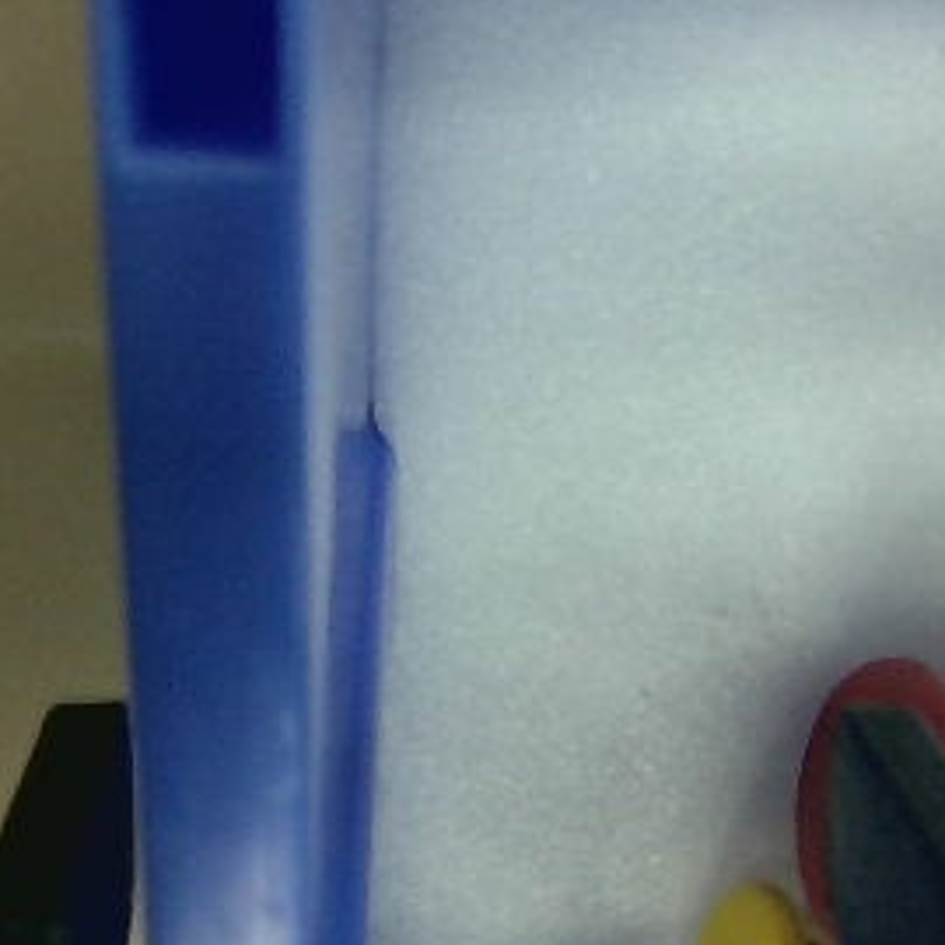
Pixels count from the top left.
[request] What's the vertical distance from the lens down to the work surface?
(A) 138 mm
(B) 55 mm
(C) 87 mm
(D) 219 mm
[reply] (D)
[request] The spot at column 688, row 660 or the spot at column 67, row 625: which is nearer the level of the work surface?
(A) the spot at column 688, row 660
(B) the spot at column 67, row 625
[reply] (B)
